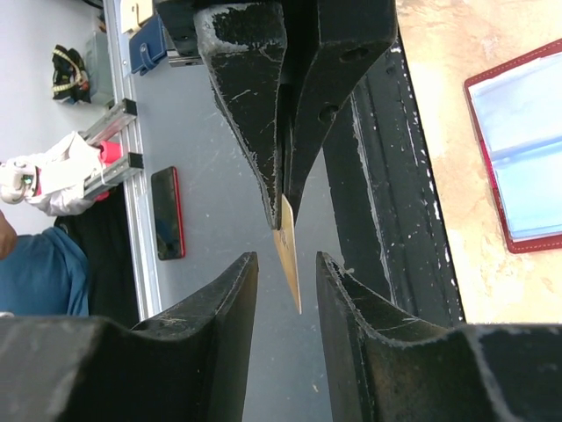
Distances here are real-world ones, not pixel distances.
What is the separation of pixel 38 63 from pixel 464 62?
8.455ft

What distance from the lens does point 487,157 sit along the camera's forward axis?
29.7cm

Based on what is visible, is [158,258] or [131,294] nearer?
[158,258]

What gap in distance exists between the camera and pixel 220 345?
0.233 ft

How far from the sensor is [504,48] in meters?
0.291

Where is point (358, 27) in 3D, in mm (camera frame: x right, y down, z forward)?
(18, -48, 87)

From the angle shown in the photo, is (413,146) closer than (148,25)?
Yes

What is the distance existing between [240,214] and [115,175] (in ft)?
1.119

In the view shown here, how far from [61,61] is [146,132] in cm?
198.7

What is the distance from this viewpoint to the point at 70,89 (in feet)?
6.899

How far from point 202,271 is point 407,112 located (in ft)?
1.242

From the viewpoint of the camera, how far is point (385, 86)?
14.02 inches

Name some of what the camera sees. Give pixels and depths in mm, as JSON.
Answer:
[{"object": "card holder", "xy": [517, 149], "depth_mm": 279}]

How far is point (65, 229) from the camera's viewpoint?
924 millimetres

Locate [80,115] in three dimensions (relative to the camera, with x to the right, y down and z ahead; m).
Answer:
(-1.352, -0.655, 2.225)

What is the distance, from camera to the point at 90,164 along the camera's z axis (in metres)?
0.757

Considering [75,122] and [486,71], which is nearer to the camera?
[486,71]

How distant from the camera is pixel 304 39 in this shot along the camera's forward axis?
3.85 inches
